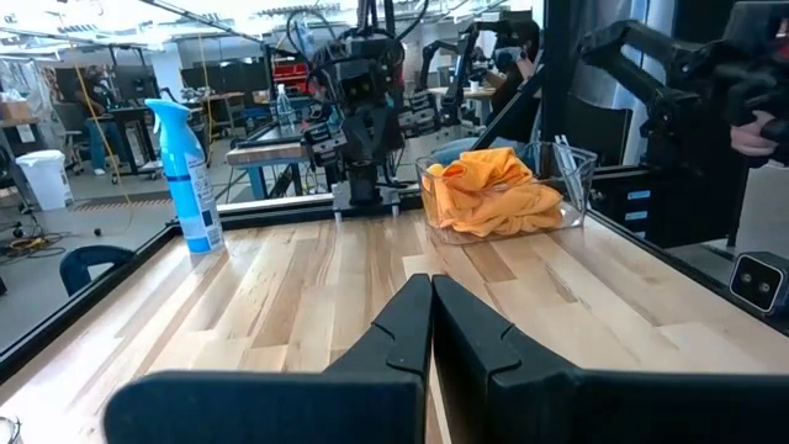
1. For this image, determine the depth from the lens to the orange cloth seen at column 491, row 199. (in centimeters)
~58.5 centimeters
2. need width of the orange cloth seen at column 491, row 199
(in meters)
~0.169 meters
